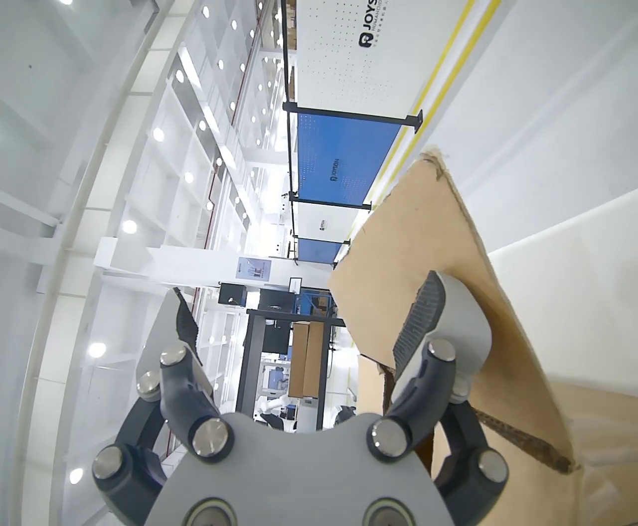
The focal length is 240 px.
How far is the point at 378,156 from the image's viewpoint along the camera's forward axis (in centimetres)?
246.1

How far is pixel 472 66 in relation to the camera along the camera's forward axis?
4.184 feet

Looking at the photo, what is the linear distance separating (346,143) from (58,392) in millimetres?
4888

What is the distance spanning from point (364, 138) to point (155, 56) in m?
3.76

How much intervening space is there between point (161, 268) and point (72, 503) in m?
3.69

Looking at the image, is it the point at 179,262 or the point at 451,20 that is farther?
the point at 179,262

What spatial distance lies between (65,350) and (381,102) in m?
5.02

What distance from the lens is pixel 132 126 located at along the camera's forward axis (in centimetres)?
336.1

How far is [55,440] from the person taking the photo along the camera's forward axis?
2.97m

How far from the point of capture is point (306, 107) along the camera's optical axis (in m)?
2.00

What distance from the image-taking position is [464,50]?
133.6cm

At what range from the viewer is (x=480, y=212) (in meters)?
1.20

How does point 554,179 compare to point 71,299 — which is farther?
point 71,299

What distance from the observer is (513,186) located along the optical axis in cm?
99.2

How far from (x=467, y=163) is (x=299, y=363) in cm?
139.4

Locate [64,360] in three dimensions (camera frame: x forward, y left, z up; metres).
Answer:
(3.285, 3.536, -1.285)

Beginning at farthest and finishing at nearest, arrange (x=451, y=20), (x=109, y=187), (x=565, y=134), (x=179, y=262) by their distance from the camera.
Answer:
(x=179, y=262), (x=109, y=187), (x=451, y=20), (x=565, y=134)

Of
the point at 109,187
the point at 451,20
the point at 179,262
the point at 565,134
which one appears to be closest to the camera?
the point at 565,134

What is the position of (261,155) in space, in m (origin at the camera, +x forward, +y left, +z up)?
(5.683, 1.242, 2.682)

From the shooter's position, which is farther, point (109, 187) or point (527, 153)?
point (109, 187)

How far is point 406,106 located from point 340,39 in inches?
29.54

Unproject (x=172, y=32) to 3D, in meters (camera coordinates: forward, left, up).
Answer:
(3.447, 2.228, 3.781)

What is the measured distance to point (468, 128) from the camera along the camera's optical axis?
1.32 meters
